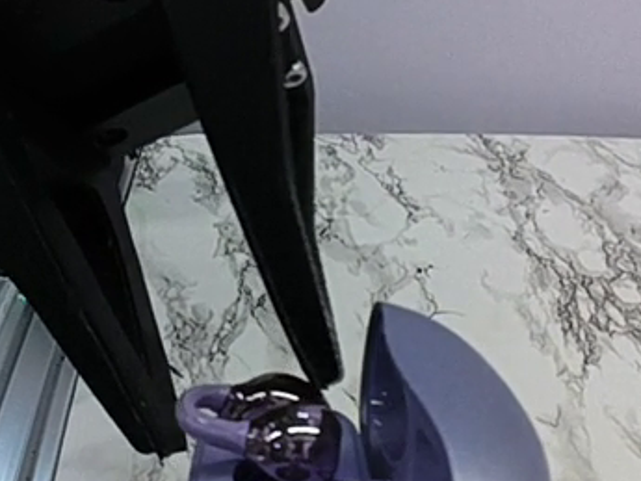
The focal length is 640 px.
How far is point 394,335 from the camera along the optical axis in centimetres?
8.6

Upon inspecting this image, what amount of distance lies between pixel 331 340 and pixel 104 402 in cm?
3.9

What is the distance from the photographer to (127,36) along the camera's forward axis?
119 mm

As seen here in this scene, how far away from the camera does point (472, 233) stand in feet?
1.60

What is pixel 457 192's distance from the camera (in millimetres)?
544

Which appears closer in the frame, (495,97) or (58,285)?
(58,285)

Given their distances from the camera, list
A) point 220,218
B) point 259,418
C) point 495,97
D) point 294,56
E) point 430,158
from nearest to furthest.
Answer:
point 259,418, point 294,56, point 220,218, point 430,158, point 495,97

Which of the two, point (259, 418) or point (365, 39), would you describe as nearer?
point (259, 418)

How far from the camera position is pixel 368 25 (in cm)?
66.2

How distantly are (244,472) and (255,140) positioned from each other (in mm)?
49

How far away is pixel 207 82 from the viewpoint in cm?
9.3

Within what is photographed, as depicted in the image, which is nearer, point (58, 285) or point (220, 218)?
point (58, 285)

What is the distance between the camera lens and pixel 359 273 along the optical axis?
0.43 meters

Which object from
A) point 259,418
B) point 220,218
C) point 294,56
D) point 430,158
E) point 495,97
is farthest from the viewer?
point 495,97

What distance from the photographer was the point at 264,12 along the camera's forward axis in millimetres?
92

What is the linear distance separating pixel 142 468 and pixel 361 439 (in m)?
0.22

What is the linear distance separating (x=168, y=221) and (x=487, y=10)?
432 millimetres

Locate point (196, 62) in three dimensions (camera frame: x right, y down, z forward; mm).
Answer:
(-18, -27, 92)

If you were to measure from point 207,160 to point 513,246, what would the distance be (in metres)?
0.29

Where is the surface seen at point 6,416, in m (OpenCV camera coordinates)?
(-0.166, 0.094, 0.304)

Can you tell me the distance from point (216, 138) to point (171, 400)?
5.1 centimetres

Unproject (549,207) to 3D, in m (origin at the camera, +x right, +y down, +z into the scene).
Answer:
(0.197, -0.029, 0.529)

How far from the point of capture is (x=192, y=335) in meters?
0.37
